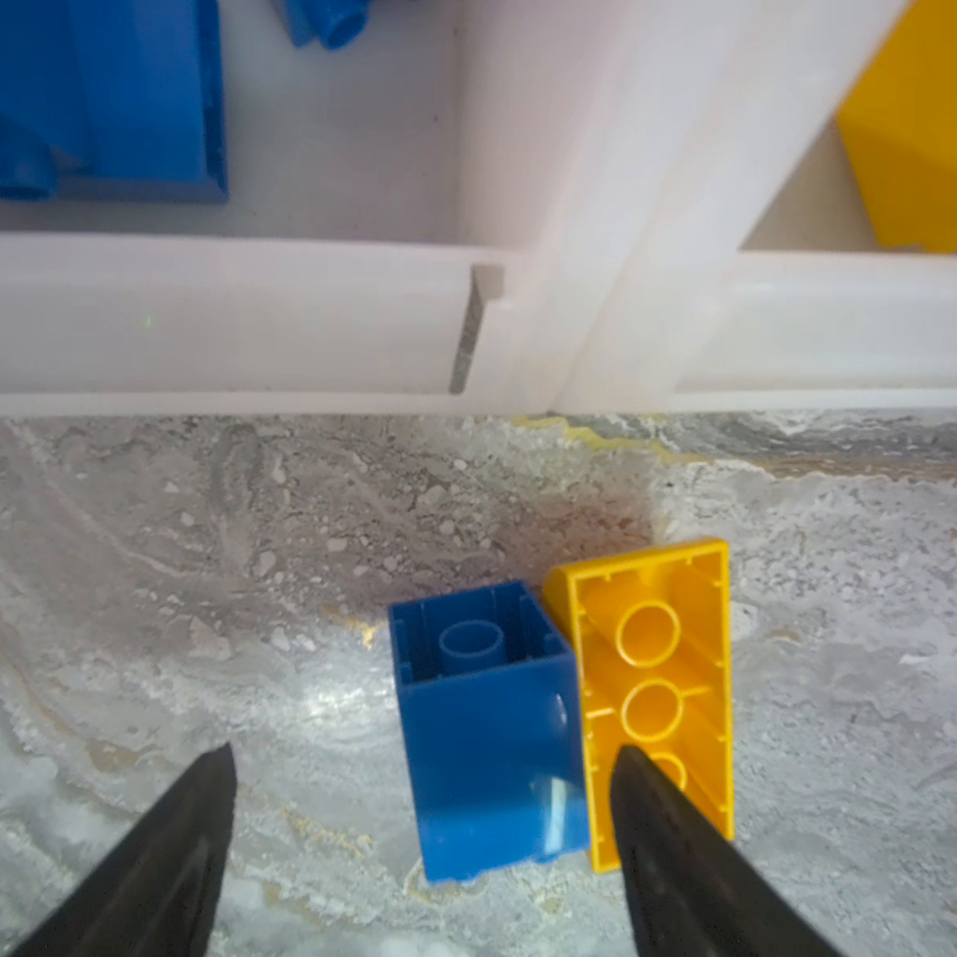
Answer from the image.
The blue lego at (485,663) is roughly 3.1 cm across.
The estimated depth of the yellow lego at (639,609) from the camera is 10.6 cm.
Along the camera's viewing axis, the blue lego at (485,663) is 9.7 cm out.
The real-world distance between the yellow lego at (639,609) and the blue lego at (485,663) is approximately 3.3 cm.
